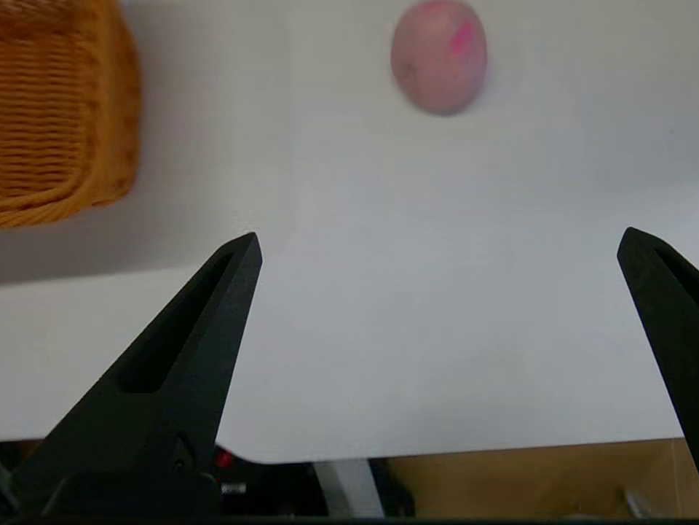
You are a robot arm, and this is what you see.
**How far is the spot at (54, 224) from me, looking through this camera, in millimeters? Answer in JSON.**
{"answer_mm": 342}

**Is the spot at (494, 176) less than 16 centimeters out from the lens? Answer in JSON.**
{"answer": false}

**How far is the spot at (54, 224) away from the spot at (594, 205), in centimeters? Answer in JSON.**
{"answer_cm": 36.6}

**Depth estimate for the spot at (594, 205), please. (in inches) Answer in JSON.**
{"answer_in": 11.7}

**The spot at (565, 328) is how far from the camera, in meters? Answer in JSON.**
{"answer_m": 0.289}

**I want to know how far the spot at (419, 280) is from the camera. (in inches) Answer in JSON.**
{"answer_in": 12.0}

